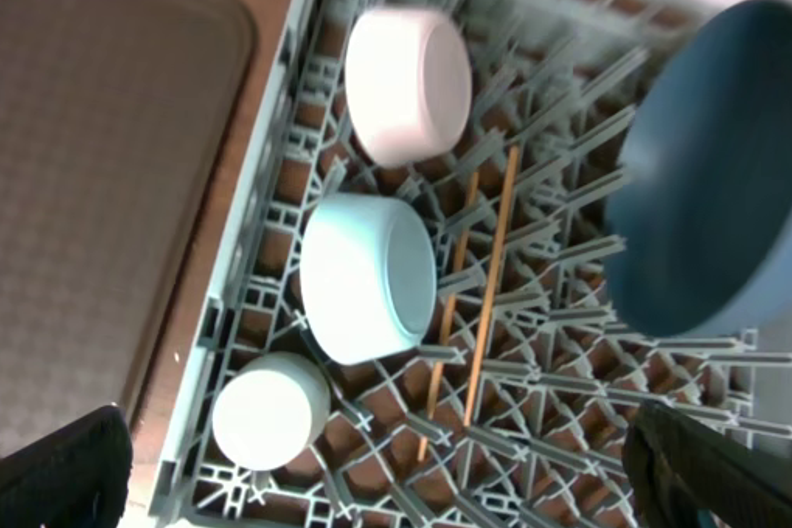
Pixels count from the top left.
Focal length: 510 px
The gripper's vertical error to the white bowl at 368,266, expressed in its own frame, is 54 mm down.
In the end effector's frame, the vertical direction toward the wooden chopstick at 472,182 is down.
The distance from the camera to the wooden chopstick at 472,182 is 430 mm.
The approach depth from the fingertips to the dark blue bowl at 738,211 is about 230 mm.
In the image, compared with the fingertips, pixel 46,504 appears lower.
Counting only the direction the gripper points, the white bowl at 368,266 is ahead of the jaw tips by 199 mm.
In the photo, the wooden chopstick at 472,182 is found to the right of the gripper.
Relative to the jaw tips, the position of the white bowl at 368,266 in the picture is higher.
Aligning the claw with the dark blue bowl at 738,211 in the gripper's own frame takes 231 mm to the right and 30 mm down.
